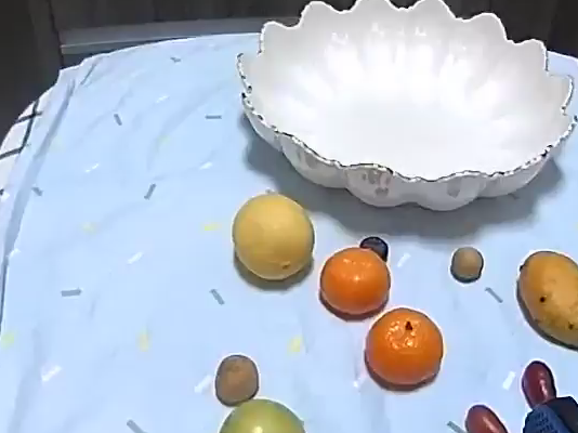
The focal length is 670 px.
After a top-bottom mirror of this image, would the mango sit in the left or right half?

right

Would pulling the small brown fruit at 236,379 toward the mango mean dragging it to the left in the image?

no

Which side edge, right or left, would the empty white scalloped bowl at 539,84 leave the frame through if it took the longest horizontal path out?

left

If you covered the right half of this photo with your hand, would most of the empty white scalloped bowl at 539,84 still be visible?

no

